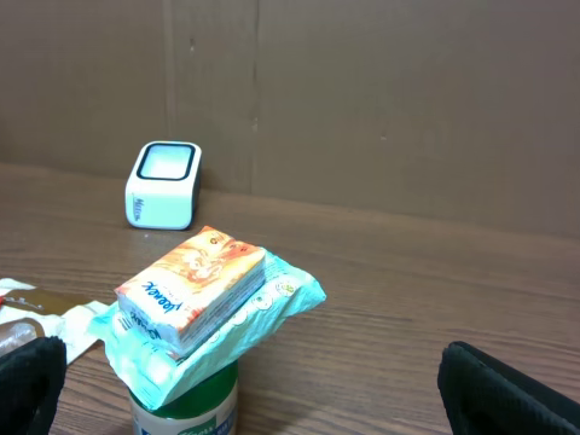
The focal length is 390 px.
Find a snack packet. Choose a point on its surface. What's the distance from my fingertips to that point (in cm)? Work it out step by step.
Where the fingertips would meet: at (252, 359), depth ≈ 9.5 cm
Snack packet: at (180, 297), depth ≈ 20.4 cm
Ahead = object depth − fingertip depth = 20.4 − 9.5 = 10.9 cm
Right of the fingertips ≈ -3.8 cm
Down from the fingertips ≈ 0.8 cm
Distance = √(ahead² + right² + down²) = √(10.9² + (-3.8)² + 0.8²) = 11.6 cm
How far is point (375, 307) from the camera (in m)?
0.40
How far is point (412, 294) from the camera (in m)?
0.42
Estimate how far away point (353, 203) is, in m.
0.63
